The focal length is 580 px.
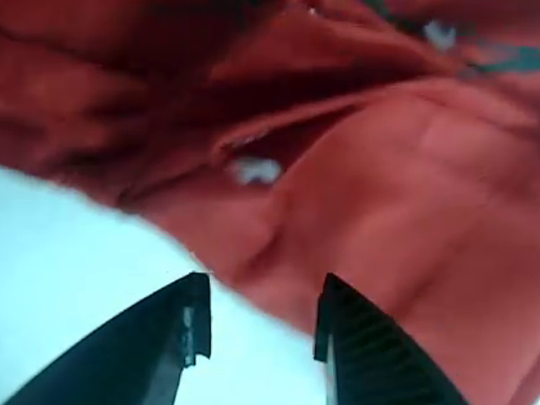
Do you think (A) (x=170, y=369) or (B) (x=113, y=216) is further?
(B) (x=113, y=216)

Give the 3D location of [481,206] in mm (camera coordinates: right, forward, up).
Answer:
(57, 165, -1)

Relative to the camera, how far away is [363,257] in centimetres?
16.2

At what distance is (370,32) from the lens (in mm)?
139

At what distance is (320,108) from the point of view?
5.61 inches

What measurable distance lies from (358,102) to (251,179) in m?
0.033

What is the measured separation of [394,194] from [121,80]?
0.076m

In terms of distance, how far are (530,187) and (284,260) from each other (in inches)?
2.71

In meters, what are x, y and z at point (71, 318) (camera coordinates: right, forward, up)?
(-0.059, 0.170, -0.035)

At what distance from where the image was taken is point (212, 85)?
14.0 centimetres

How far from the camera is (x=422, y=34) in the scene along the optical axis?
145 millimetres

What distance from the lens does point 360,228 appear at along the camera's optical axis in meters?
0.159

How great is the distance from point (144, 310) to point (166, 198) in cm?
3.2

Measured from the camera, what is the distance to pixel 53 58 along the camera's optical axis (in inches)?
5.17

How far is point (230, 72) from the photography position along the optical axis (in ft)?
0.459

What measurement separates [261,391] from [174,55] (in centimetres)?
10.7

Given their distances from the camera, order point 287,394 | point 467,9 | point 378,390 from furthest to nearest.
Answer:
point 287,394, point 467,9, point 378,390

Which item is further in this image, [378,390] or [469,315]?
[469,315]

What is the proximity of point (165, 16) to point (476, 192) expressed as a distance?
0.094 m

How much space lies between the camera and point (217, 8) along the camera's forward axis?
13.8 cm

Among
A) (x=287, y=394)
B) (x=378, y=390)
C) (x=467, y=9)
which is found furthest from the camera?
(x=287, y=394)

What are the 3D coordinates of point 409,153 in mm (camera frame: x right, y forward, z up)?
(36, 156, 13)
